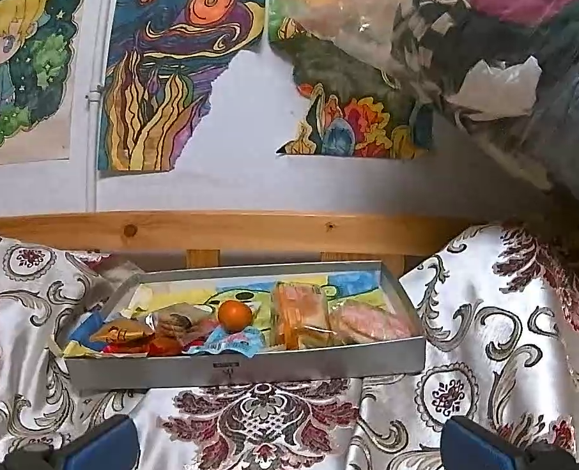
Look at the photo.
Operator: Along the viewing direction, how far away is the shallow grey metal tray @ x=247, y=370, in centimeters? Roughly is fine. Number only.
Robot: 42
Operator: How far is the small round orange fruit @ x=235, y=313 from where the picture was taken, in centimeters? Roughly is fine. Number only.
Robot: 49
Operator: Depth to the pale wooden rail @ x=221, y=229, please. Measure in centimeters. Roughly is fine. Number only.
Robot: 67
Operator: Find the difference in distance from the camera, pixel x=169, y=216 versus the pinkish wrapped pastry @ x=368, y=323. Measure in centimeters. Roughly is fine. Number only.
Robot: 23
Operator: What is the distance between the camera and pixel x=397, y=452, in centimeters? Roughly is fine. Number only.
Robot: 33
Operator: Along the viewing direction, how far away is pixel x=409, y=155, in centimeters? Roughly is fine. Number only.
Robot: 73
